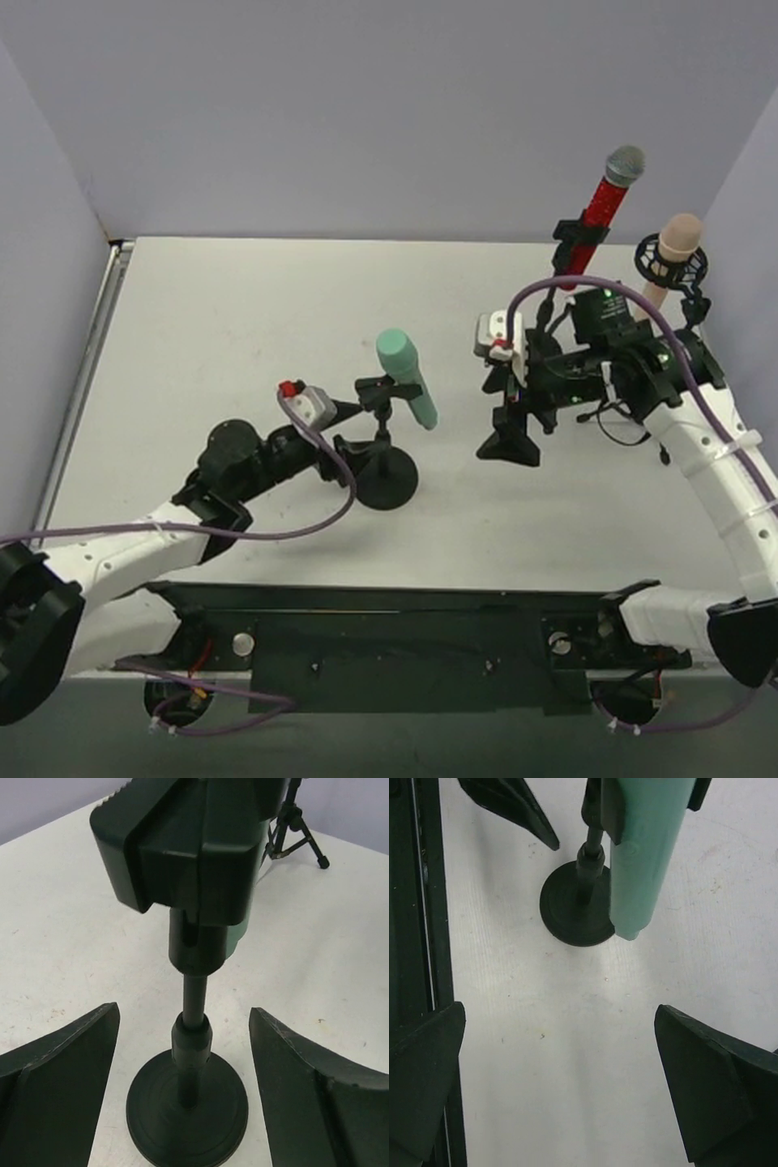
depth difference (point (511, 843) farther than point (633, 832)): 26.4 cm.
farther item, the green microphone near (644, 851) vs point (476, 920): Point (476, 920).
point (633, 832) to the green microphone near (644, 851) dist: 1.3 cm.
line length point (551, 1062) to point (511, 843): 28.5 cm.
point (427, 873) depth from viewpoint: 40.8 cm.
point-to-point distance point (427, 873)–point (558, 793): 20.3 cm.
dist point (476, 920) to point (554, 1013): 15.6 cm.
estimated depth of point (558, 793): 42.1 cm.
